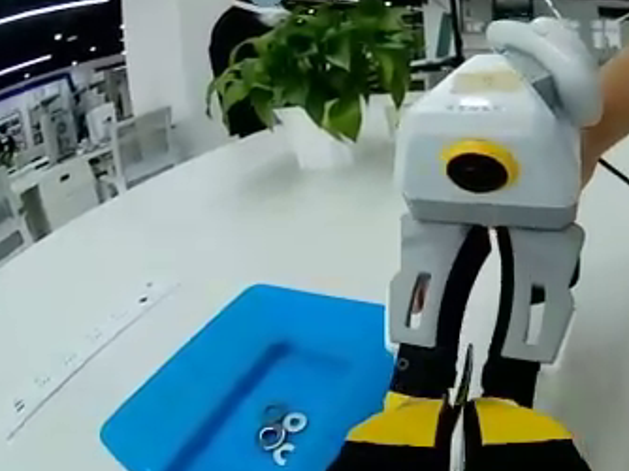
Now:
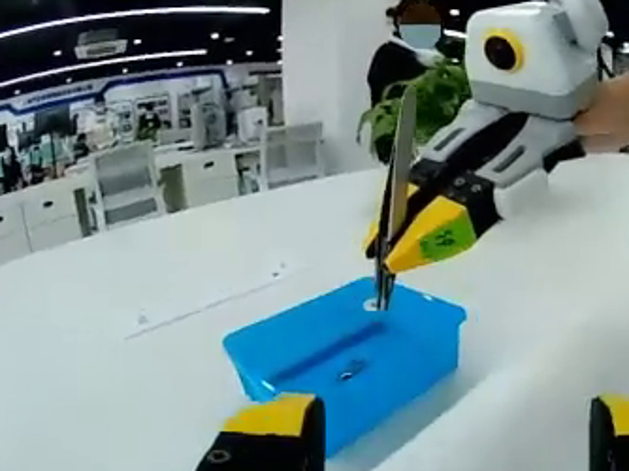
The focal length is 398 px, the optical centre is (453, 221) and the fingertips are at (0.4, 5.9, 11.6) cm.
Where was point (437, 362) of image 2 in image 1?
[371, 386]
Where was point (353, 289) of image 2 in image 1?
[238, 307]
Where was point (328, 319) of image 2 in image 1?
[217, 358]
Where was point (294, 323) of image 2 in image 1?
[175, 376]
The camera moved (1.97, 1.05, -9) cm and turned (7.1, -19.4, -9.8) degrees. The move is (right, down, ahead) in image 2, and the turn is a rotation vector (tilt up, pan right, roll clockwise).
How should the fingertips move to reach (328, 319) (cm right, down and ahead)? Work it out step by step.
In image 1: (217, 358)
Lens distortion: too large to triangulate
Depth by eye: about 34.0 cm
Right of the camera: about -11.3 cm
Down from the camera: about 8.9 cm
Offset = (right, down, depth) - fingertips = (-11.3, 8.9, 34.0) - (0.4, 5.9, 11.6) = (-11.7, 3.0, 22.4) cm
Would closing now pinch that exact spot? no
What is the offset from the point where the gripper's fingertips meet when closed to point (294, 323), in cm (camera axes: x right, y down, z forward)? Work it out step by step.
In image 1: (175, 376)
Lens distortion: too large to triangulate
Depth by eye: about 31.3 cm
Right of the camera: about -13.6 cm
Down from the camera: about 8.7 cm
Offset = (right, down, depth) - fingertips = (-13.6, 8.7, 31.3) - (0.4, 5.9, 11.6) = (-14.0, 2.8, 19.7) cm
Would closing now pinch that exact spot? no
